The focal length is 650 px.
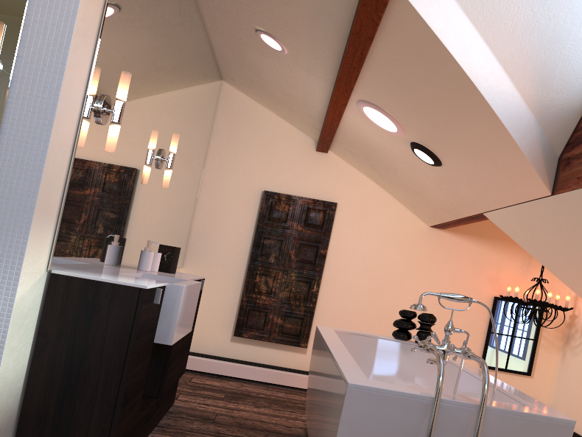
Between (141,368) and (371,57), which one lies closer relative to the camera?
(141,368)

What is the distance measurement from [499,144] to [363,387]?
4.78 feet

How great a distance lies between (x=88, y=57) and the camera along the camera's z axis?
2473 millimetres

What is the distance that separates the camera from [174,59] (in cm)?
383

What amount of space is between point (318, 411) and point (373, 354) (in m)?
1.24

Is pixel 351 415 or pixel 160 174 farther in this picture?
pixel 160 174

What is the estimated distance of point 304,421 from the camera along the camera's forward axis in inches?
171

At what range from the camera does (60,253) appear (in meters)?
2.51

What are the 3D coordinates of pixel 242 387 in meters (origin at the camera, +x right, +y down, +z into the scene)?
(-0.39, 1.34, 5.12)

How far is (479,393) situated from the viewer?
2944mm

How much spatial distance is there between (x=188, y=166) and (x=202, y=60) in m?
0.78

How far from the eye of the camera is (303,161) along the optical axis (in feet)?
18.9

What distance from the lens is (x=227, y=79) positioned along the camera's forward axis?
5700 mm

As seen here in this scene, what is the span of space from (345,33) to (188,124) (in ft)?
5.85

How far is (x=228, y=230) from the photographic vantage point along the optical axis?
5684mm

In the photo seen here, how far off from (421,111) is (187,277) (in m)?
1.58

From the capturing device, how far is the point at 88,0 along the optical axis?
237cm

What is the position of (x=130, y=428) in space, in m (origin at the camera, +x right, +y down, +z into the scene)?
(-0.68, 0.89, 2.71)

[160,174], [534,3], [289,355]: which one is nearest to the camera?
[534,3]

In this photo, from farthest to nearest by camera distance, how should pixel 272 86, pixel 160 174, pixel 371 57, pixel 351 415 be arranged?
pixel 272 86 > pixel 160 174 > pixel 371 57 > pixel 351 415

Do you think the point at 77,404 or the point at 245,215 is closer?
the point at 77,404

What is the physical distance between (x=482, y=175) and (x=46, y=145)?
2315 millimetres

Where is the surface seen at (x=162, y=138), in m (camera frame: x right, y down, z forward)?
(-0.76, -0.47, 3.88)
